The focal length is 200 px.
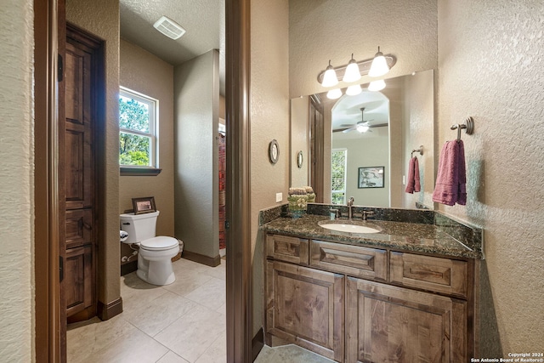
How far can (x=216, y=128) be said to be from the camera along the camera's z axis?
2.73m

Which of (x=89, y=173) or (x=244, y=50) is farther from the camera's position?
(x=89, y=173)

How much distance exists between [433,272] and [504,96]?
2.77 feet

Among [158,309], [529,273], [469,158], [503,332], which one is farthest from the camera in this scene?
[158,309]

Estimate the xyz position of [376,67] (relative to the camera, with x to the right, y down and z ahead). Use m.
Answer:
(0.82, -0.89, 1.58)

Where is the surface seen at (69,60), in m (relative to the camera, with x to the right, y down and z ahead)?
(-1.55, -0.92, 1.56)

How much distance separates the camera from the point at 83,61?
166 cm

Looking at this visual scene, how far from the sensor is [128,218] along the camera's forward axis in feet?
7.89

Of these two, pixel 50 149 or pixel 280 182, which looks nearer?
pixel 50 149

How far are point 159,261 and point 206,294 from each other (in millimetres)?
654

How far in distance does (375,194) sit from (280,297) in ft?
3.66

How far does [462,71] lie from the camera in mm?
1157

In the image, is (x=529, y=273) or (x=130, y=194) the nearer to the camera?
(x=529, y=273)

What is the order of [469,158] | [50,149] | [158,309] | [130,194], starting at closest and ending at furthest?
[50,149], [469,158], [158,309], [130,194]

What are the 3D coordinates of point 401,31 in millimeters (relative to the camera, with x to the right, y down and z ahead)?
(995, -1155, 1563)

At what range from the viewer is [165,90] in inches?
117

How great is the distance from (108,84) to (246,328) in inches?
86.6

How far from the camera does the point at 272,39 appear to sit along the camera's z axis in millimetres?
1668

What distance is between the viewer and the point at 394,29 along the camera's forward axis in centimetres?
158

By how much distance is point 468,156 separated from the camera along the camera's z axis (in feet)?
3.66

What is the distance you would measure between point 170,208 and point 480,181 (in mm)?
3312

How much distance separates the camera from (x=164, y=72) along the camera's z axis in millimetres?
2975

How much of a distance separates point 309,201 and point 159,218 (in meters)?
2.21
